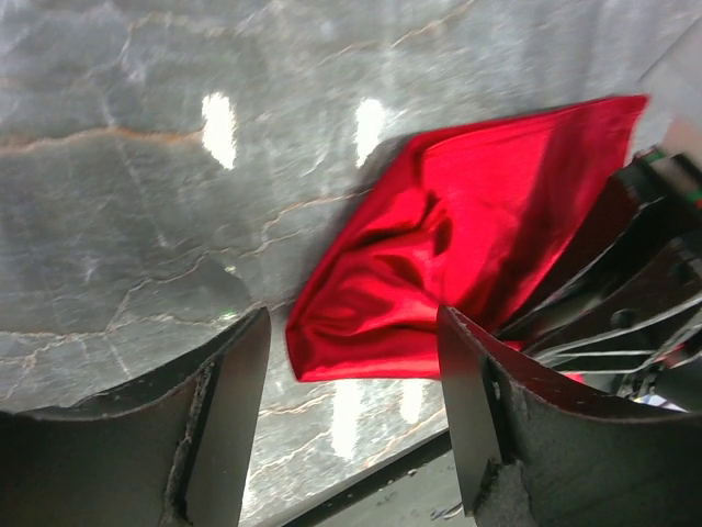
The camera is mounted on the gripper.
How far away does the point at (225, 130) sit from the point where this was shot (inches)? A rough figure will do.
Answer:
5 inches.
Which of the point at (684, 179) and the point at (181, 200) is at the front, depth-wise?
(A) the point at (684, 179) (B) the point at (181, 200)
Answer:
(B) the point at (181, 200)
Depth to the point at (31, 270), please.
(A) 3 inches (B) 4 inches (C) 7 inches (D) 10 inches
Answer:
(B) 4 inches
